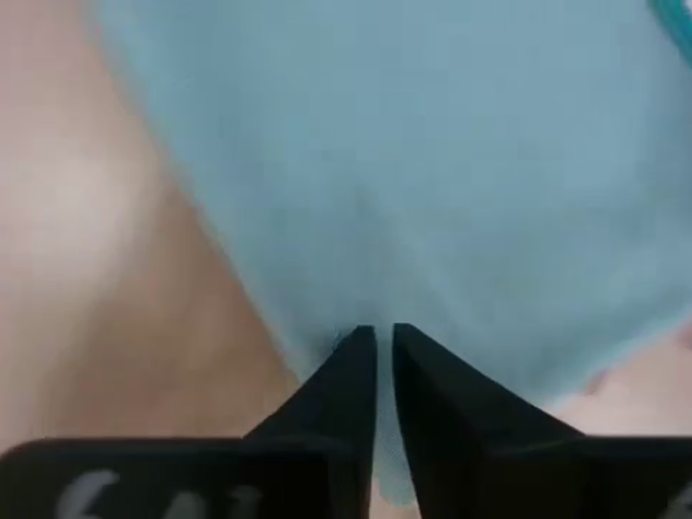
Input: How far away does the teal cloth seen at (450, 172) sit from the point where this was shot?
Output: 120 mm
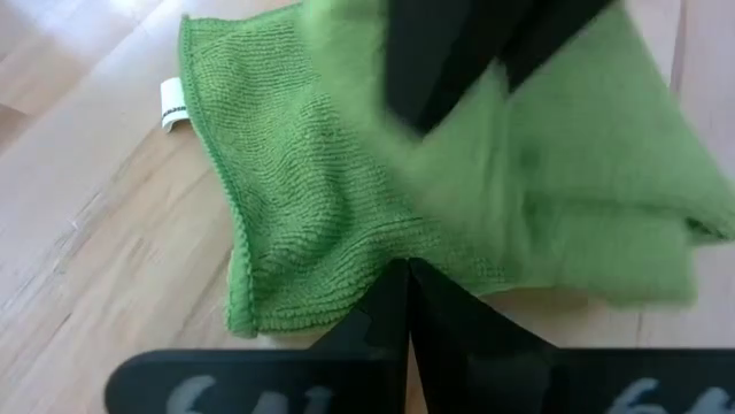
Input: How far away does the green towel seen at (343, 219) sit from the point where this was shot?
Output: 115 mm
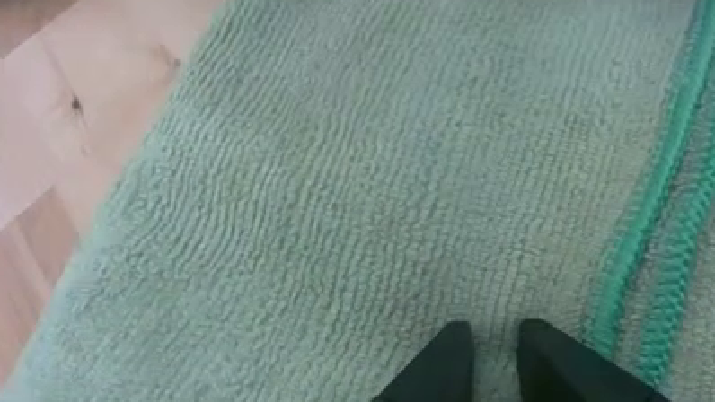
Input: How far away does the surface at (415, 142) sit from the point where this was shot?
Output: 136 mm
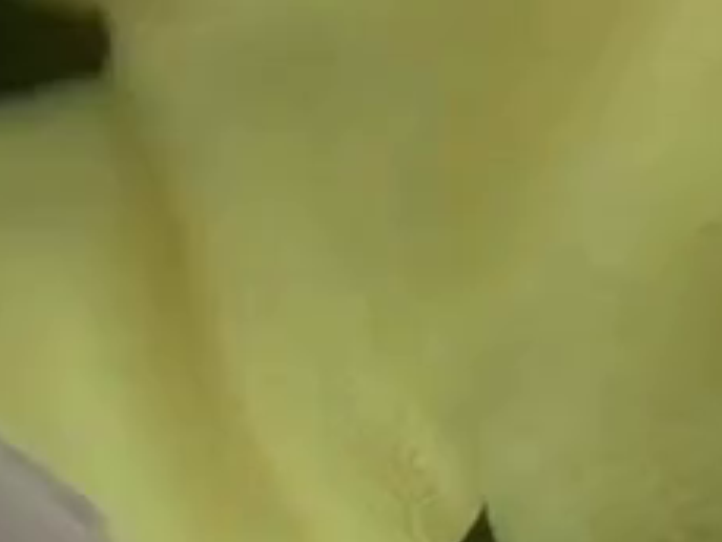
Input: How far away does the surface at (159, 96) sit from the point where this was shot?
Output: 158 mm
